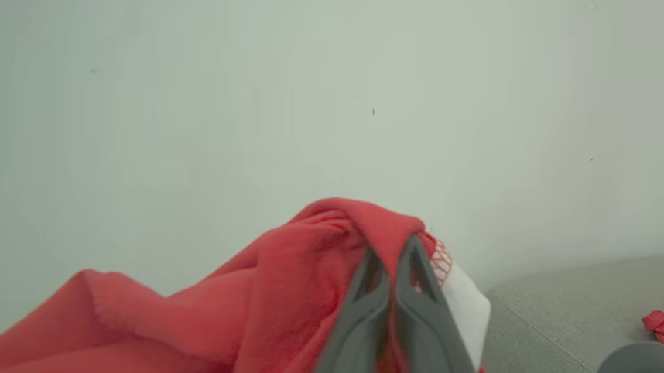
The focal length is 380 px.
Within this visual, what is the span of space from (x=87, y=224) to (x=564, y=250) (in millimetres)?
948

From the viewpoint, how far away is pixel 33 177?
1.685ft

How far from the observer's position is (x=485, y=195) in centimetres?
72.5

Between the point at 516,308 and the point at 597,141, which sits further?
the point at 597,141

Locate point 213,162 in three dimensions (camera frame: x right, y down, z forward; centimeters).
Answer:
(-16.6, -3.2, 56.8)

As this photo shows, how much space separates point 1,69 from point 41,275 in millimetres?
261

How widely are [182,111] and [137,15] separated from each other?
117 mm

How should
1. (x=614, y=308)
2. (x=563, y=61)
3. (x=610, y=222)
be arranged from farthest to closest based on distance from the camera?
(x=610, y=222) → (x=563, y=61) → (x=614, y=308)

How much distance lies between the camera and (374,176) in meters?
0.644

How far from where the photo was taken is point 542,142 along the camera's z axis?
0.730 metres

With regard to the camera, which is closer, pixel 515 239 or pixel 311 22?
pixel 311 22

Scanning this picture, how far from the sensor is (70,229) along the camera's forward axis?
1.766 ft

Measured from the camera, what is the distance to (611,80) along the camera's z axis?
727 mm

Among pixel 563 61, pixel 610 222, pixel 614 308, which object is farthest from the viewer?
pixel 610 222

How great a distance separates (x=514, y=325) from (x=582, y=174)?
449 mm

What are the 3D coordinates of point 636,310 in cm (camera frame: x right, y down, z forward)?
(48.6, 19.5, 50.9)

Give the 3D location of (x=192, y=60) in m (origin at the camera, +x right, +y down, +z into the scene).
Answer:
(-0.176, -0.160, 0.526)

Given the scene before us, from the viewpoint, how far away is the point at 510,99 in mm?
679

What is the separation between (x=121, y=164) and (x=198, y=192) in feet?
0.324

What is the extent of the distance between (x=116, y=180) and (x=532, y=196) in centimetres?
75.0

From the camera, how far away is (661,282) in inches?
23.75

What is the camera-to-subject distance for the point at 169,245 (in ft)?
1.901

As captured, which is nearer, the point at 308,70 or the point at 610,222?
the point at 308,70
